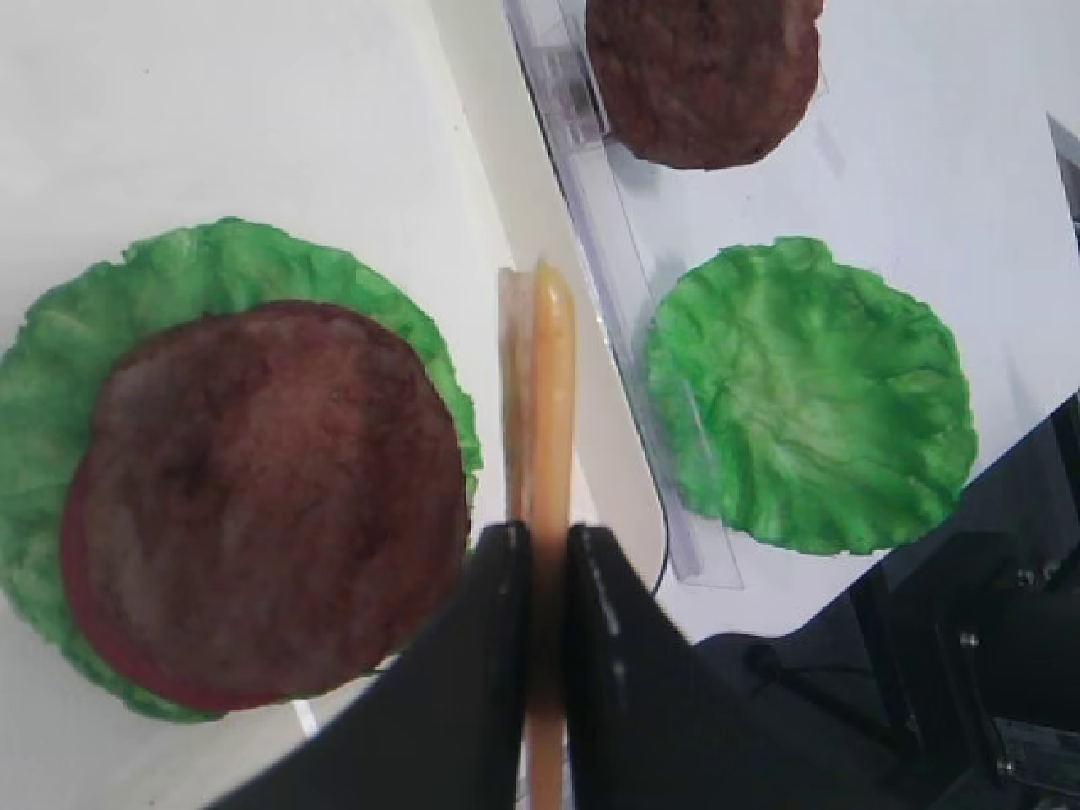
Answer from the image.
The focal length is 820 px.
**What's the actual width across the patty @ x=267, y=522?**
Roughly 8.9 centimetres.

